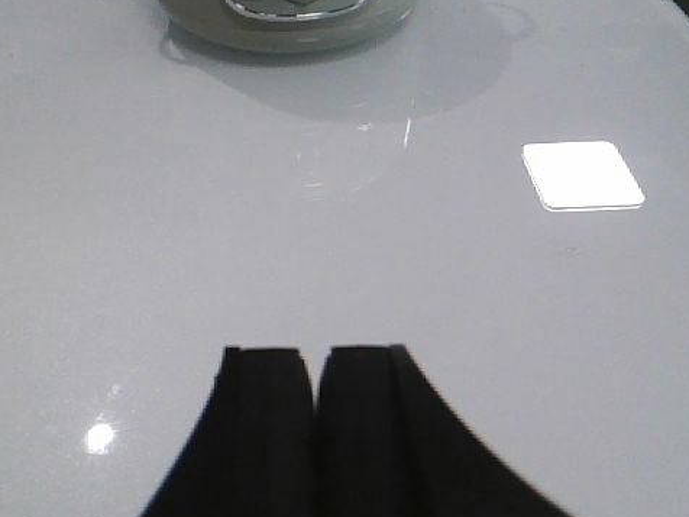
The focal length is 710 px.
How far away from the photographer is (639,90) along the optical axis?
0.557 m

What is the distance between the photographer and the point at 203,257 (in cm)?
42.0

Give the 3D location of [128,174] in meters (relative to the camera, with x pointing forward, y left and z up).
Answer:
(0.474, 0.146, 0.057)

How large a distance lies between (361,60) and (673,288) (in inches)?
11.83

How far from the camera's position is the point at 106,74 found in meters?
0.562

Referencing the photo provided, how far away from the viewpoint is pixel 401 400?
0.335 ft

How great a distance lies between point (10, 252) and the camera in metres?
0.420

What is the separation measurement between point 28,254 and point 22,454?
0.134 m

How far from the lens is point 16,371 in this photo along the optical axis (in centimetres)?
36.2

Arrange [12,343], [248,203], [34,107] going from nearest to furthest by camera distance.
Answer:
[12,343] → [248,203] → [34,107]

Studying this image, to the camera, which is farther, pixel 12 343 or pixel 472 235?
pixel 472 235

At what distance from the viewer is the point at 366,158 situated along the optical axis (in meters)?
0.487

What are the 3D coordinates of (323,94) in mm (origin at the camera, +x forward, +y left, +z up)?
(545, 16, 127)

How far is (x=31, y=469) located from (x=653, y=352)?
30.9 centimetres

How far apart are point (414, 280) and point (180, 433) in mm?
153

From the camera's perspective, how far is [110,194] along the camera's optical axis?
0.458 metres

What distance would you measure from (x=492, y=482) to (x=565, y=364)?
30.5 cm

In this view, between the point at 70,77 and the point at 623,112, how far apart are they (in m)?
0.429

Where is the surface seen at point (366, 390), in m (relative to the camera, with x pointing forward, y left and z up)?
(0.106, -0.003, -0.019)

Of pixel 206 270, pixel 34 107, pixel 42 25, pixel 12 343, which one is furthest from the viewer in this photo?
pixel 42 25

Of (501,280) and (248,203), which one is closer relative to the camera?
(501,280)

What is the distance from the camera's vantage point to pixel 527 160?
49.1cm

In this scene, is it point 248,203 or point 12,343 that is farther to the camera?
point 248,203
